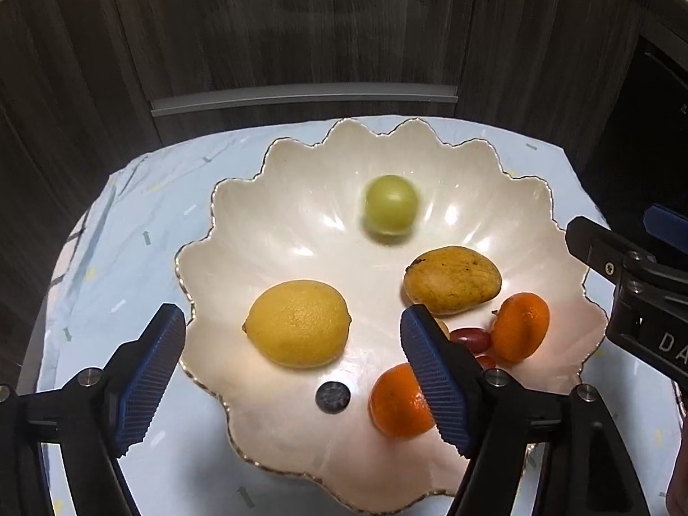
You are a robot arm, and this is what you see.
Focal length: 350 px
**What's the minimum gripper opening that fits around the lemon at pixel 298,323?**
I'd say 5.9 cm.

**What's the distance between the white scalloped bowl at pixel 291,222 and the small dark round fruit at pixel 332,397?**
They're about 13.6 cm apart.

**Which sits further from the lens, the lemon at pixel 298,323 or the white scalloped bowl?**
The white scalloped bowl, I'd say.

